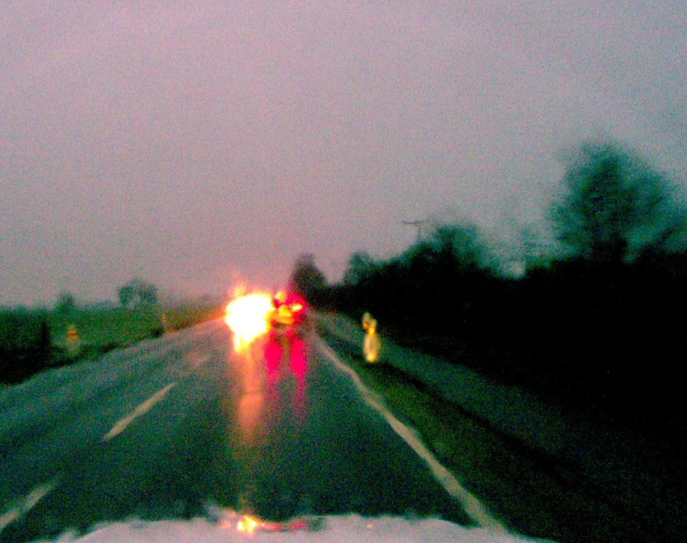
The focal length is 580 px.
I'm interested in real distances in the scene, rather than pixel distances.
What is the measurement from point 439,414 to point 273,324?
16.5 m

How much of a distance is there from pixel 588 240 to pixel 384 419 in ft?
47.4

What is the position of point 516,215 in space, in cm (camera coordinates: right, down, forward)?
(500, -161, 1834)

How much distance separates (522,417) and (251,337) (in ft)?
55.8

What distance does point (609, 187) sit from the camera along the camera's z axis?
18212 mm

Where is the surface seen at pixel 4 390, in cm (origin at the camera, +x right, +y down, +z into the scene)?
(-662, 229, 1053)

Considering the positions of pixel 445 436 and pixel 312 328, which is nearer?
pixel 445 436

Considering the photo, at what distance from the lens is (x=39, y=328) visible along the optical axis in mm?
23125

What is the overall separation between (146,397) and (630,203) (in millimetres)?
15204

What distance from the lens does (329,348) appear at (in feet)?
57.4

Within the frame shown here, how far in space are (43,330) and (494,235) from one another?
1805 centimetres

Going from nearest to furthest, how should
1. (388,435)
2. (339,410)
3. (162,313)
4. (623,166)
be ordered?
(388,435) → (339,410) → (623,166) → (162,313)

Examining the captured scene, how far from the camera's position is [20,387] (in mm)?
11113

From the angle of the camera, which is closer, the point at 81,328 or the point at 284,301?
the point at 81,328

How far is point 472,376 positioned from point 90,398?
7622mm

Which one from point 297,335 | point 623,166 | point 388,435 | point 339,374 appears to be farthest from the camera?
point 297,335

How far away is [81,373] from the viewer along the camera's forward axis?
54.9 ft

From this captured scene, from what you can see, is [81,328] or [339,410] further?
[81,328]

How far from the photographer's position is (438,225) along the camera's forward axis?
1438 inches

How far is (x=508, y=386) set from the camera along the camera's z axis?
1133 centimetres

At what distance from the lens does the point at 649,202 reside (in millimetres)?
18451

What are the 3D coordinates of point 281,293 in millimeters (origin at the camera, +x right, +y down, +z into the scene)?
(-2785, 964, 24371)

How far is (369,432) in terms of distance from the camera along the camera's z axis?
6668 mm
